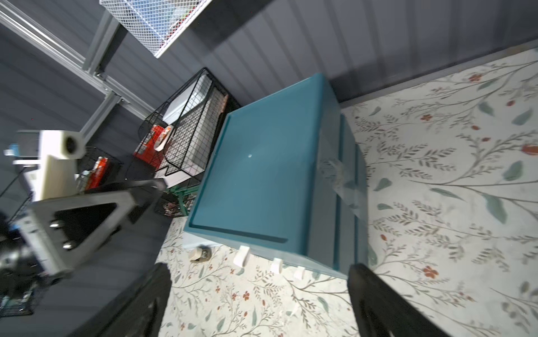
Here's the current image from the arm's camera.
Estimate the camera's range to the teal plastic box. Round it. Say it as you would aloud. twenty centimetres
